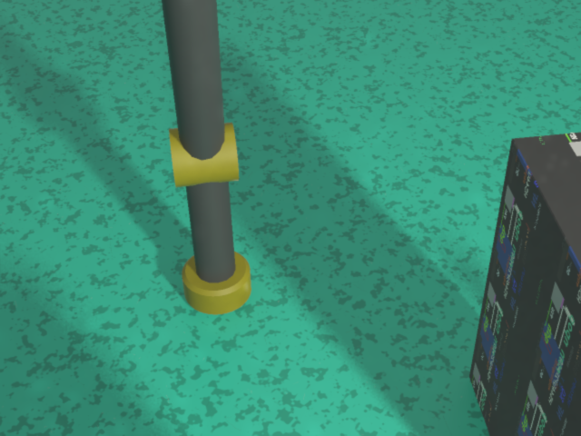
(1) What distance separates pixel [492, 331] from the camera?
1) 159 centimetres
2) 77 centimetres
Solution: 2)
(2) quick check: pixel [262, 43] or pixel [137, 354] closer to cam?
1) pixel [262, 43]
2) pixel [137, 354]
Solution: 2)
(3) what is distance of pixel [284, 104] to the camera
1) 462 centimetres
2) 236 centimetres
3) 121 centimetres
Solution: 3)
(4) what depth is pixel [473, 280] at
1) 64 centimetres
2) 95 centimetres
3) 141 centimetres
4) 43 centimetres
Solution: 2)
